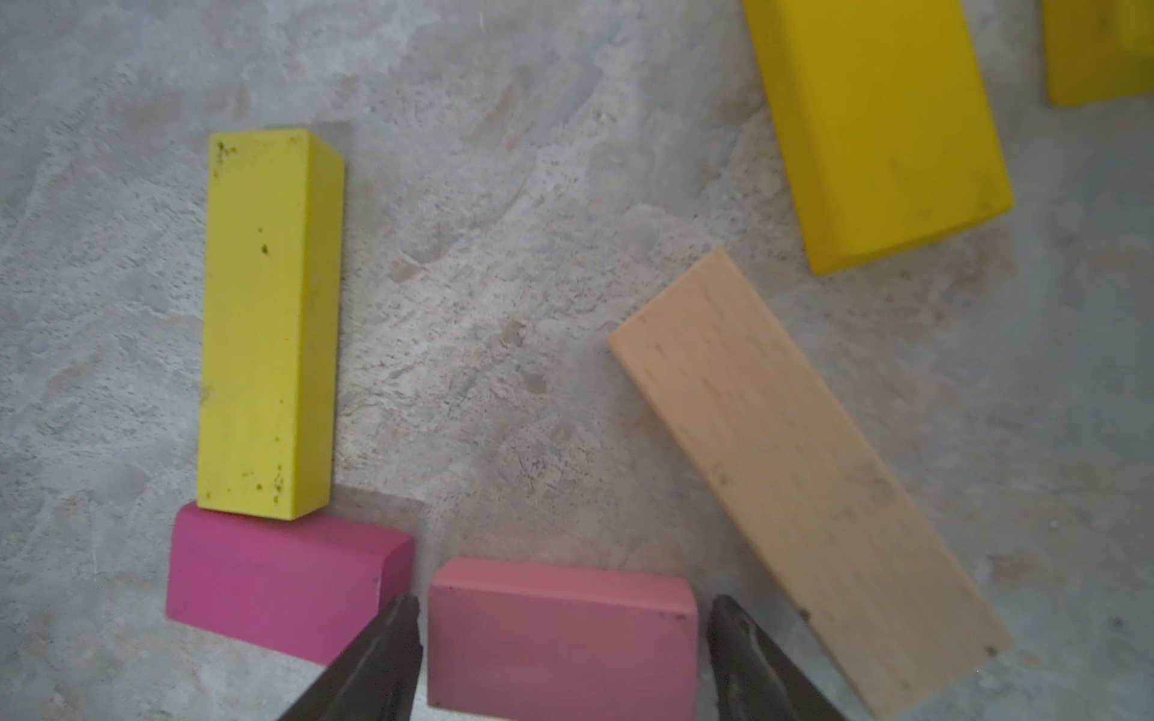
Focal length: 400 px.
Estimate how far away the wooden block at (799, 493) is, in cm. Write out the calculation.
Real size: about 3.0 cm
Edge pixels: (744, 534), (868, 443)
Size in pixels = sqrt((868 - 744)^2 + (534 - 443)^2) = 154 px
Depth = focal length * real size / size in pixels = 400 * 3.0 / 154 = 7.8 cm
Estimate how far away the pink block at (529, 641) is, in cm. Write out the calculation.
Real size: about 5.8 cm
Edge pixels: (429, 635), (697, 652)
Size in pixels = sqrt((697 - 429)^2 + (652 - 635)^2) = 269 px
Depth = focal length * real size / size in pixels = 400 * 5.8 / 269 = 8.6 cm
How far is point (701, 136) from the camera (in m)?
0.097
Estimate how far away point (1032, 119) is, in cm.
8.6
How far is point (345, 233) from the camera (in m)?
0.114
